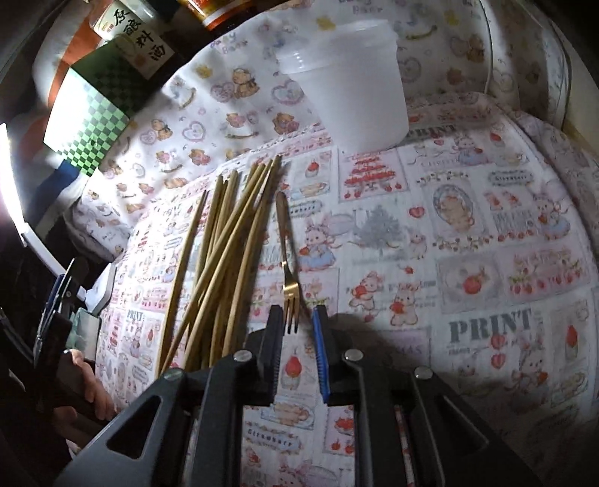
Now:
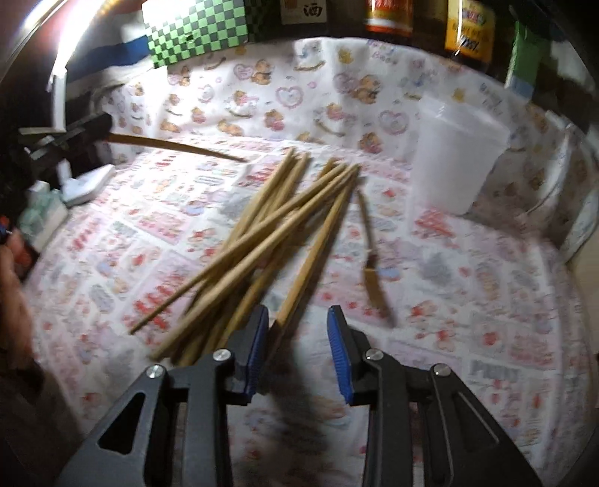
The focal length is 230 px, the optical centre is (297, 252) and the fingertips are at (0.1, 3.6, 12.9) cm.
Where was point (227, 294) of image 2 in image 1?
[199, 340]
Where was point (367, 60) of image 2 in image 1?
[223, 60]
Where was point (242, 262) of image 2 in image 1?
[201, 304]
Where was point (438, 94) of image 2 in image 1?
[306, 37]
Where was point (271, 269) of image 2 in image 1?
[225, 304]
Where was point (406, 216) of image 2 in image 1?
[333, 183]
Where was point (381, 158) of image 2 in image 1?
[301, 132]
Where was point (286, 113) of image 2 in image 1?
[202, 146]
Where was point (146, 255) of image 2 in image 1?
[153, 329]
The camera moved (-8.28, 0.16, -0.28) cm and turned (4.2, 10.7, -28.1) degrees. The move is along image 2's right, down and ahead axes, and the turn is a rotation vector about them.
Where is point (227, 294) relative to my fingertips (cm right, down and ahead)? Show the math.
In image 1: (199, 340)
Lens distortion: too large to triangulate
Depth ≈ 13.6 cm
Right of the camera ≈ -4.4 cm
Down from the camera ≈ 2.6 cm
Offset = (right, down, depth) − fingertips = (-4.4, 2.6, 13.6) − (0.1, 3.6, 12.9) = (-4.5, -1.0, 0.7) cm
Between the fingers? maybe
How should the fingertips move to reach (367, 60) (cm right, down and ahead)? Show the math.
In image 1: (223, 60)
Lens distortion: too large to triangulate
Depth ≈ 17.5 cm
Right of the camera ≈ 7.5 cm
Down from the camera ≈ -20.8 cm
Offset = (right, down, depth) − fingertips = (7.5, -20.8, 17.5) − (0.1, 3.6, 12.9) = (7.4, -24.4, 4.6) cm
Between the fingers? no
